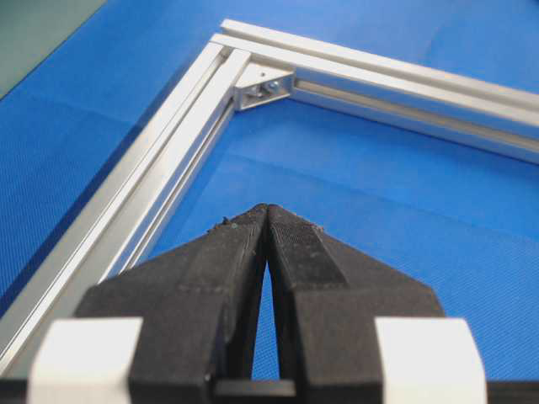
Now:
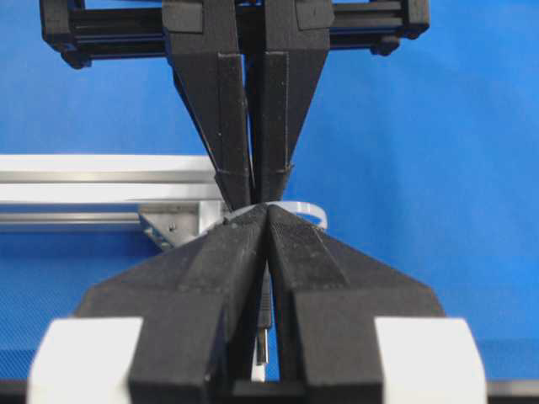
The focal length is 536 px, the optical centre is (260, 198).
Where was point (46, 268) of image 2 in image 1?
[476, 172]
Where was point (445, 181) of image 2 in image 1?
out of view
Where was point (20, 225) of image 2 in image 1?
[460, 134]
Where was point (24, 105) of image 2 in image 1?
[443, 56]
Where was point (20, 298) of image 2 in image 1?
[458, 185]
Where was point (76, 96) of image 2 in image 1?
[486, 59]
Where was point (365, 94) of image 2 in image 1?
out of view
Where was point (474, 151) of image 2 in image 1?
out of view
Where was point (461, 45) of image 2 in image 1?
out of view
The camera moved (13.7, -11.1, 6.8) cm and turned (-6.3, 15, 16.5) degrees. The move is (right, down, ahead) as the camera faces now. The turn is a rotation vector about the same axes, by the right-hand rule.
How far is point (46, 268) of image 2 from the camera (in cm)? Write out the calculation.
In image 1: (476, 172)
Lens distortion: small
Corrected for the turn = (476, 172) rotated by (6.3, -15, -16.5) degrees = (306, 78)
Parallax in x = 306 - 46 = 260 px
Pixels from centre = 306 - 260 = 46 px
Depth = (focal length · move right - pixels from centre · move ahead) / parallax = (536 · 13.7 - 46 · 6.8) / 260 = (7343.2 - 312.8) / 260 = 7030.4 / 260 = 27.0 cm
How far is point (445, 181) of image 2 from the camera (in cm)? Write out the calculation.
In image 1: out of view, so can't triangulate
Depth ≈ 32.0 cm
